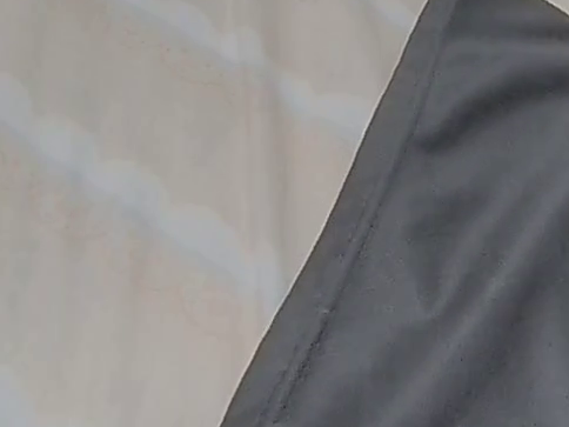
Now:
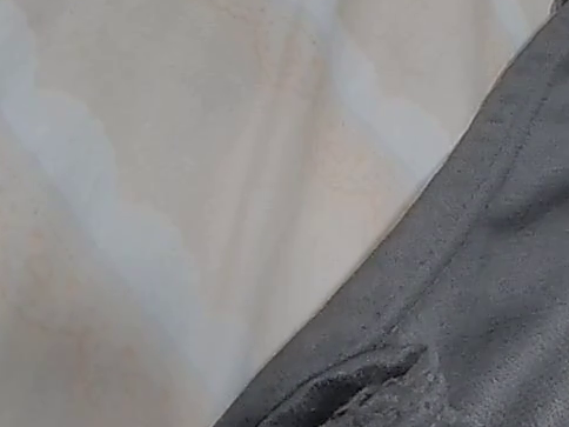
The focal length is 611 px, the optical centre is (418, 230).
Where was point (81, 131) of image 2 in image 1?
[137, 176]
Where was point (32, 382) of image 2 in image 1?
[153, 319]
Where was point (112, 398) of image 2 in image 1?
[204, 316]
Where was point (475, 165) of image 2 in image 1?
[398, 114]
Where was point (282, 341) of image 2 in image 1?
[303, 258]
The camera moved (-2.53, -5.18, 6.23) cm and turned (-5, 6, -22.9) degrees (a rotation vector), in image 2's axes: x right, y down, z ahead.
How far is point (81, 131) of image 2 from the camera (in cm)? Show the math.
Match in image 1: (137, 176)
Lens distortion: too large to triangulate
Depth by eye: about 11.4 cm
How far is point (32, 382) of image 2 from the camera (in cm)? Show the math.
Match in image 1: (153, 319)
Lens distortion: too large to triangulate
Depth by eye: about 9.9 cm
